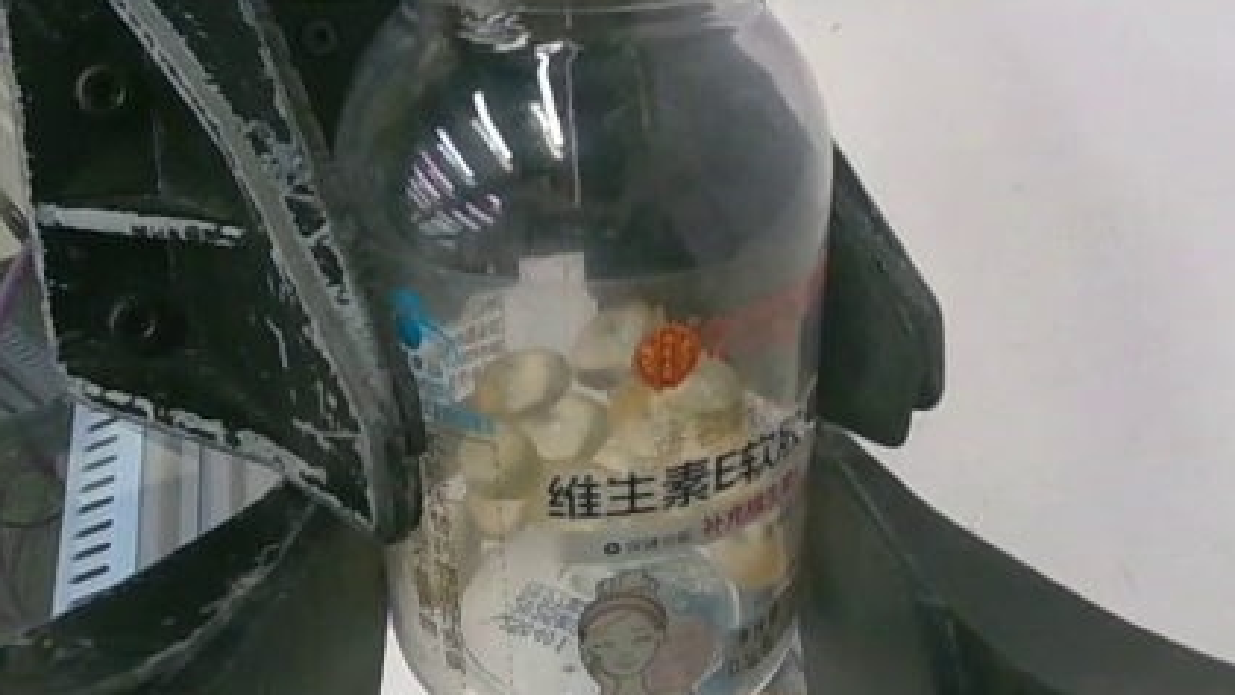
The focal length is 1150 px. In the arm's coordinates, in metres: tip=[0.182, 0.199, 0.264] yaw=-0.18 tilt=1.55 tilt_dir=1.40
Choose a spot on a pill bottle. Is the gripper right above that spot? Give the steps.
Pill bottle: pixel (585, 127)
Spot straight below the gripper: (600, 439)
Error right in the image ≈ 0.015 m
Error up in the image ≈ -0.008 m (as if seen from straight overhead; perspective puts the point's pixel above the landing spot)
Image right, in the arm's axes = (cos(yaw), sin(yaw)) = (cos(-0.18), sin(-0.18)) = (0.984, -0.179)
Image up, in the arm's axes = (-sin(yaw), cos(yaw)) = (0.179, 0.984)
Move = error right × image right + error up × image up = 0.015 × (0.984, -0.179) + (-0.008) × (0.179, 0.984) = (0.013, -0.011) m
New position = tip + move = (0.182, 0.199) + (0.013, -0.011) = (0.195, 0.188) m
Distance to move = √(0.013² + (-0.011)²) = 0.017 m
Lined up (within 0.02 m)? 0.017 < 0.02, so yes
